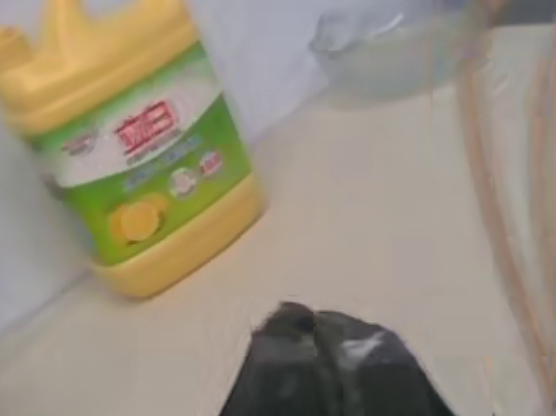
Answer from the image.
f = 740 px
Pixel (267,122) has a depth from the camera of 731 millimetres.
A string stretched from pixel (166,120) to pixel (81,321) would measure 166 millimetres.
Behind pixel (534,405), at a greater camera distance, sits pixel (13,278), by 227 millimetres.
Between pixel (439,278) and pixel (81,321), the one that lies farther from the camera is pixel (81,321).
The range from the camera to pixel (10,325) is 568 millimetres.
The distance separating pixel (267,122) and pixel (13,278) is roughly 289 millimetres.
